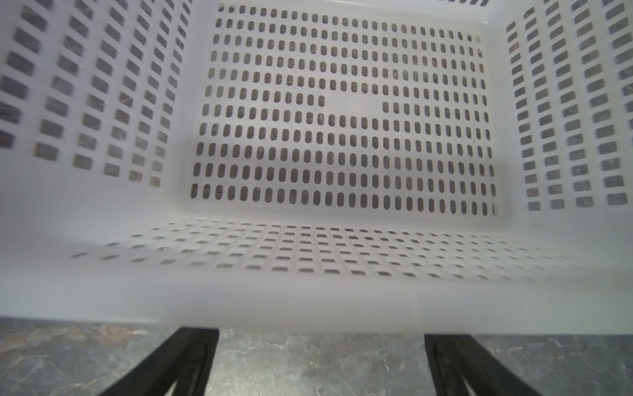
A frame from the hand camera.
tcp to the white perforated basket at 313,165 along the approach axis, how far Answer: ~0.109 m
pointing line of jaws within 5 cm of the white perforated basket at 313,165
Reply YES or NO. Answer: YES
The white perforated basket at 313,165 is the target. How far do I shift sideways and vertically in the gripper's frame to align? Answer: 0.003 m to the left, then 0.022 m up
